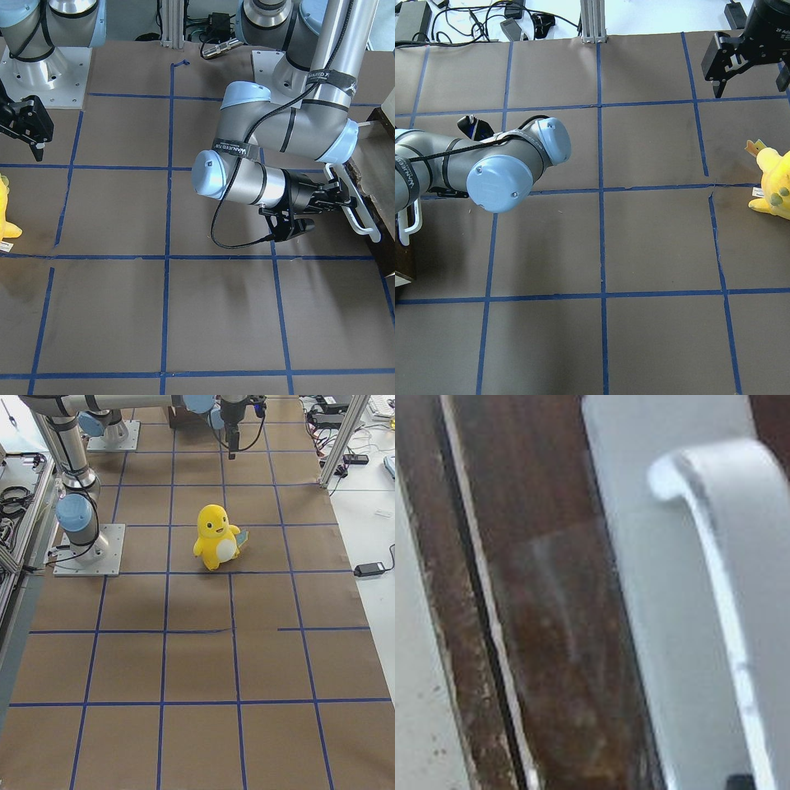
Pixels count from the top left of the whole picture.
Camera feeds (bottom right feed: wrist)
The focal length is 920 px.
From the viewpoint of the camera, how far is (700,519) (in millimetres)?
135

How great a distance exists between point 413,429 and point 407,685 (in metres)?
0.073

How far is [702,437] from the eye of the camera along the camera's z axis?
0.163 m

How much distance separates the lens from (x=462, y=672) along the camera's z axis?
0.894 ft

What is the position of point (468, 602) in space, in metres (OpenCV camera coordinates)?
(-0.035, 0.003, 0.274)

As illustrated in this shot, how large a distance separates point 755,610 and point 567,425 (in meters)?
0.062

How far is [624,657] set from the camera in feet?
0.559

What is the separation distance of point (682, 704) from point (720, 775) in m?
0.014

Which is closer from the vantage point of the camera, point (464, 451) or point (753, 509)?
point (753, 509)

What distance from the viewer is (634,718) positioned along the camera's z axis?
6.73 inches

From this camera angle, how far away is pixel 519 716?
0.582ft

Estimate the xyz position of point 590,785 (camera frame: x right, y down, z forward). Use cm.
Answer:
(0.0, 3.6, 17.5)

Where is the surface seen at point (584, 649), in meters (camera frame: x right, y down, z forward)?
(-0.001, 0.010, 0.172)

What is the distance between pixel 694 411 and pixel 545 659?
0.053 meters

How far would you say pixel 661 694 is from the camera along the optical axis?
6.26 inches

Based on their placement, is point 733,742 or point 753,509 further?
point 733,742

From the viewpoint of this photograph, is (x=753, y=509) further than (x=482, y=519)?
No

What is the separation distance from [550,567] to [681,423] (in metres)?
0.036

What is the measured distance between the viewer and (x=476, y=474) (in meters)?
0.174

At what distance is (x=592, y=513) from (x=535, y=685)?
0.033 metres

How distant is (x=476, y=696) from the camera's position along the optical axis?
273mm
